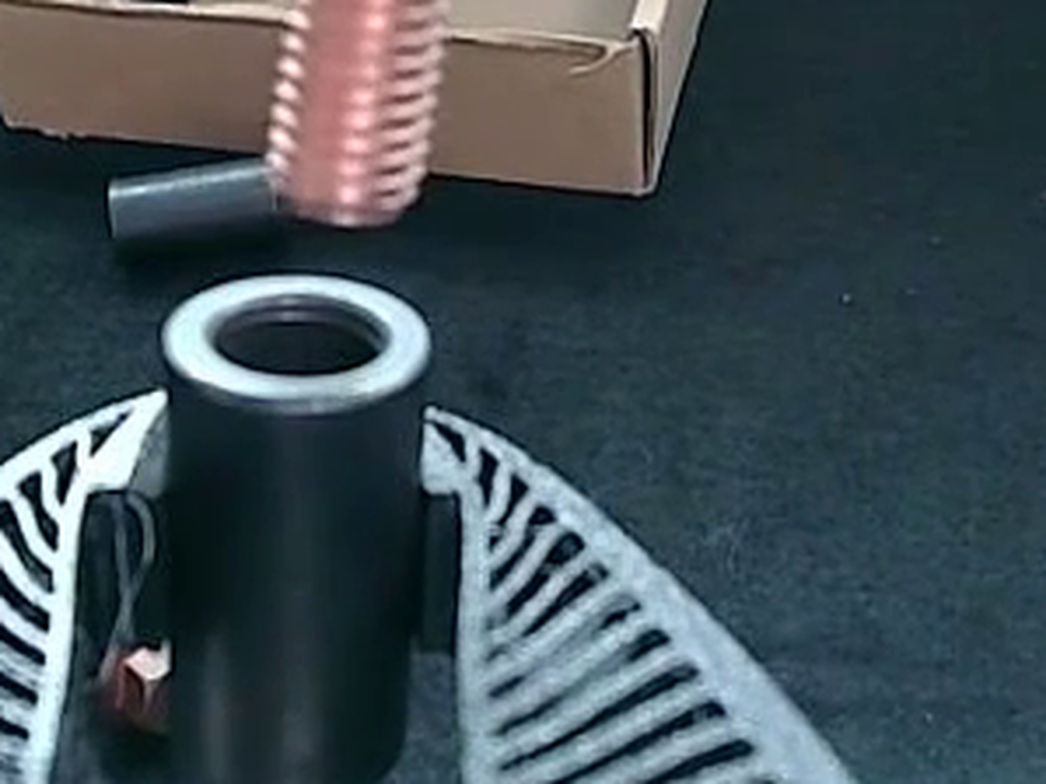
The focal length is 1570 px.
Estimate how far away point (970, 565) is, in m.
0.25
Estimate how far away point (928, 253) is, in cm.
29.9
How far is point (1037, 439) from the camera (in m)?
0.26
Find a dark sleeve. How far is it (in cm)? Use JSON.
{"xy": [292, 596], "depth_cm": 11.6}
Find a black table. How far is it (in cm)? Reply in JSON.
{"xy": [1037, 421], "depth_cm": 26.6}
